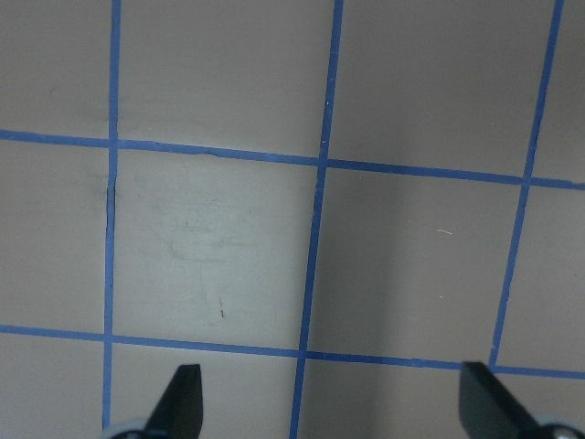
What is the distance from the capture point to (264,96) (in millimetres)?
478

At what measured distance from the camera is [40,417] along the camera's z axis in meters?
0.539

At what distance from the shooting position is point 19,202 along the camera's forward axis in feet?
1.618

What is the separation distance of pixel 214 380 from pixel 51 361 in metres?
0.204

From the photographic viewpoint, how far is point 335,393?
53.9 centimetres

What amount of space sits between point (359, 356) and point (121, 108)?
1.345 ft

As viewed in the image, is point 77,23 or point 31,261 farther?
point 31,261

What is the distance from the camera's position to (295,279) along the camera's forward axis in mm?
513

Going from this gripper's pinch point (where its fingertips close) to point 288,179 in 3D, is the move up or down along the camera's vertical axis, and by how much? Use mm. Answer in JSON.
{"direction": "up", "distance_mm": 104}

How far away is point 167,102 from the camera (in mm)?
477

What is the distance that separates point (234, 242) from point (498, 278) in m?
0.324

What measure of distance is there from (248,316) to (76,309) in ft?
0.688

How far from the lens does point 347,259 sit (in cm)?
51.0

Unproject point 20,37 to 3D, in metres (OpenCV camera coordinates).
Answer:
(-0.305, -0.199, 0.463)

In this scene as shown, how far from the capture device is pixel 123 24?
18.22 inches

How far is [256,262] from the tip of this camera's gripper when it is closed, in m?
0.354

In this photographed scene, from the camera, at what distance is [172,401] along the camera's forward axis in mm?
120

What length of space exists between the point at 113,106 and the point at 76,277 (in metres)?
0.209

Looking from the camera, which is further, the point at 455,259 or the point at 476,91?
the point at 455,259

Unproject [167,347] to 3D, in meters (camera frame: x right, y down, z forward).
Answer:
(-0.160, 0.161, 0.525)

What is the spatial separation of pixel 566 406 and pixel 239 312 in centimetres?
44.1

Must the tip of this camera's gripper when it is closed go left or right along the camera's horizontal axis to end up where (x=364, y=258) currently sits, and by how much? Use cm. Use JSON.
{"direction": "right", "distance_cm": 7.0}

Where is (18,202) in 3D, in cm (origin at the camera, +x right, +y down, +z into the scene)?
(-32.5, -1.9, 49.3)

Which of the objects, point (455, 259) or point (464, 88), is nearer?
point (464, 88)

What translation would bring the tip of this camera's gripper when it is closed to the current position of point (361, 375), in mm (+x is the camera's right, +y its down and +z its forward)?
(70, 140, 374)
